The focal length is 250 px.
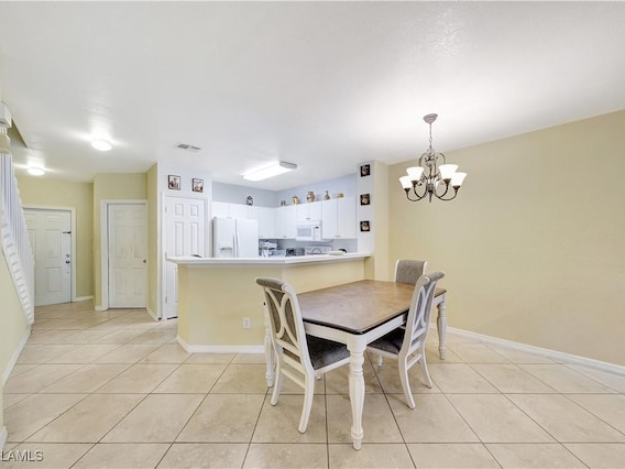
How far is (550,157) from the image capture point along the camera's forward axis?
2569 mm

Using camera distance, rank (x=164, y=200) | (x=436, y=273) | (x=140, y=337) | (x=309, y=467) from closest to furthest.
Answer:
(x=309, y=467) → (x=436, y=273) → (x=140, y=337) → (x=164, y=200)

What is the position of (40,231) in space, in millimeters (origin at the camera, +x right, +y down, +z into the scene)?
(-5156, -55, 4952)

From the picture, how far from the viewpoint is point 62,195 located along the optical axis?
5104mm

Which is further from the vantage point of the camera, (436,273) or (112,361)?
(112,361)

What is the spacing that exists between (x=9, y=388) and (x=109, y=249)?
9.24ft

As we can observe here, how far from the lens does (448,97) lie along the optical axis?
6.72ft

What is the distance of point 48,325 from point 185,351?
2.55m

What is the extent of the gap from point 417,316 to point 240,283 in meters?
1.85

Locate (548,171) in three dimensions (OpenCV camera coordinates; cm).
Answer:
(248, -66, 258)

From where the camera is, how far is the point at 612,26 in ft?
4.47

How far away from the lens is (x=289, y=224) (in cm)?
525

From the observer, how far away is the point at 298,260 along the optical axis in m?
2.75

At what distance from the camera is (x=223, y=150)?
11.0ft

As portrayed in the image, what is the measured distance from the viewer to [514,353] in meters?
2.69

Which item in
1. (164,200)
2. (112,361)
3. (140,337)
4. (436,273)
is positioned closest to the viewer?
(436,273)

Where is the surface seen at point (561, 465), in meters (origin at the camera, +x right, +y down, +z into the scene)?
(1.39, 1.28, 1.37)

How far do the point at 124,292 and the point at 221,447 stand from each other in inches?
165

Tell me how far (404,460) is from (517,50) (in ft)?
8.30

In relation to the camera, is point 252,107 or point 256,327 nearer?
point 252,107

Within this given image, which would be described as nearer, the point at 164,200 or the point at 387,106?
the point at 387,106

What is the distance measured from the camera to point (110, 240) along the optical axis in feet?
15.0

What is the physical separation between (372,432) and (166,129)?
3288 mm
